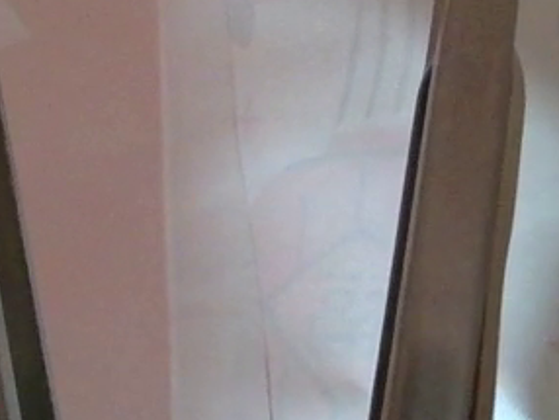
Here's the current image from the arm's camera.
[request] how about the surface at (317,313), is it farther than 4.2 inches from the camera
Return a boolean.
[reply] true
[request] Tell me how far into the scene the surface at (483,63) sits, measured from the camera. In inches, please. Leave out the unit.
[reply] 3.3
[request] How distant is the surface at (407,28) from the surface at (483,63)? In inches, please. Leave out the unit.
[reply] 4.0
